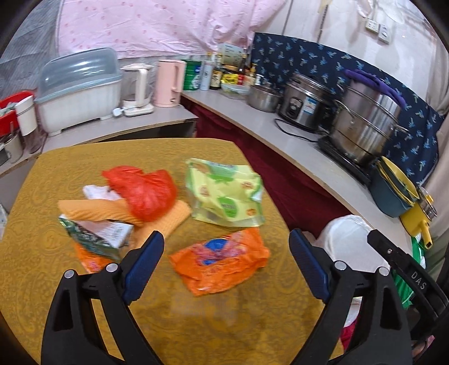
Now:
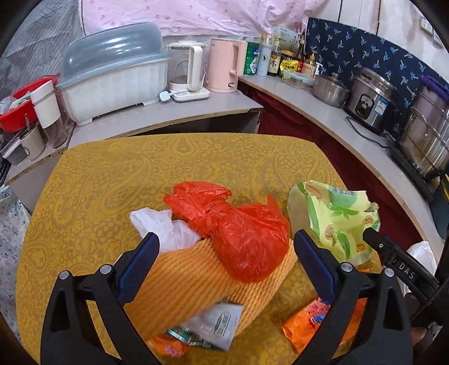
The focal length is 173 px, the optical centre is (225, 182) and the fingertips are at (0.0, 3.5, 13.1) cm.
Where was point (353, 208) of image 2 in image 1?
[233, 177]
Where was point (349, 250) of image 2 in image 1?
[236, 212]
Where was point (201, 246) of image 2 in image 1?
[120, 201]
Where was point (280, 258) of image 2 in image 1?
[162, 203]
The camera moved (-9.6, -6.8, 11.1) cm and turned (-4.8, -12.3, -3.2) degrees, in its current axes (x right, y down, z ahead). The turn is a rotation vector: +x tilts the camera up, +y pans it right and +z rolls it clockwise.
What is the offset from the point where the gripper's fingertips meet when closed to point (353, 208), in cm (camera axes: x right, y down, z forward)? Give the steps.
Same point in image 1: (233, 177)
Lens distortion: too large to triangulate
Depth by eye ≈ 18.5 cm
Right of the camera ≈ 17.4 cm
Down from the camera ≈ 3.6 cm
From the fingertips = (right, down, depth) − fingertips = (17.4, 3.6, 18.5) − (0.0, 3.5, 13.1) = (17.4, 0.1, 5.4) cm
Would the fingertips close on that exact spot? no
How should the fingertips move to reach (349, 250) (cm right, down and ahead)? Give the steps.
Same point in image 1: (236, 212)
Lens distortion: too large to triangulate
Depth by eye ≈ 18.9 cm
Right of the camera ≈ 18.2 cm
Down from the camera ≈ 10.0 cm
From the fingertips = (right, down, depth) − fingertips = (18.2, 10.0, 18.9) − (0.0, 3.5, 13.1) = (18.2, 6.5, 5.8) cm
Would the fingertips close on that exact spot? no
